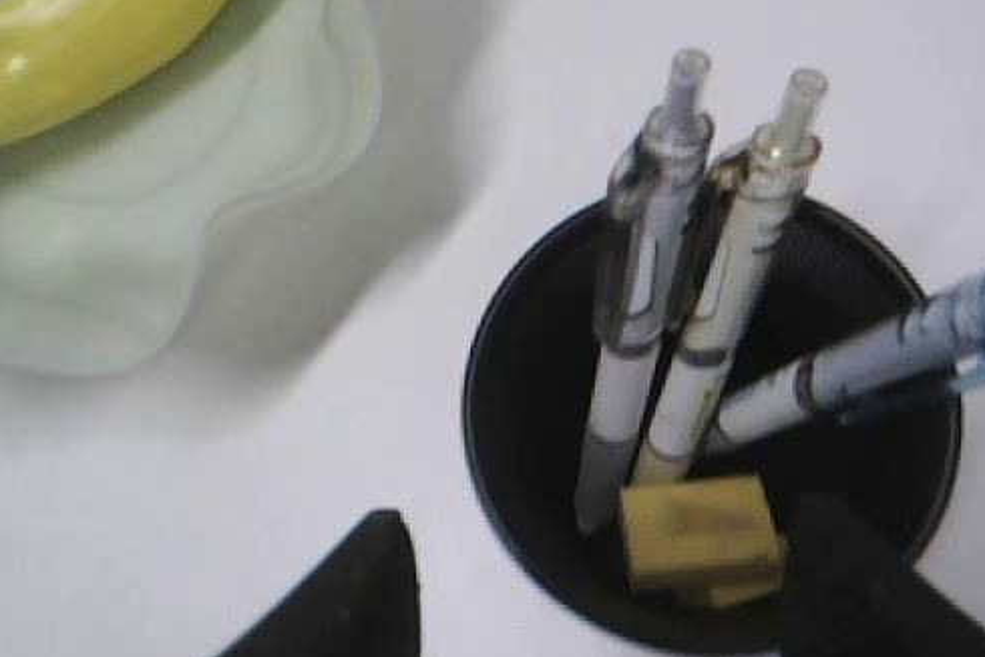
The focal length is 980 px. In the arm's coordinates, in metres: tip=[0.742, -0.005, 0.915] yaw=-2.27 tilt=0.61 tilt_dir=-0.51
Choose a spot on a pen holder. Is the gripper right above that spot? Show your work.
Pen holder: at (837, 280)
Where the gripper would land: (644, 568)
Offset right in the picture ≈ 0.038 m
Offset up in the picture ≈ 0.051 m
Picture right, in the arm's axes = (cos(yaw), sin(yaw)) = (cos(-2.27), sin(-2.27)) = (-0.644, -0.765)
Picture up, in the arm's axes = (-sin(yaw), cos(yaw)) = (0.765, -0.644)
Move = offset right · picture right + offset up · picture up = 0.038 · (-0.644, -0.765) + 0.051 · (0.765, -0.644) = (0.015, -0.062) m
Target = tip + move = (0.742, -0.005) + (0.015, -0.062) = (0.757, -0.067) m
Length of the move = √(0.015² + (-0.062)²) = 0.064 m
Lined up (within 0.02 m)? 0.064 ≥ 0.02, so no
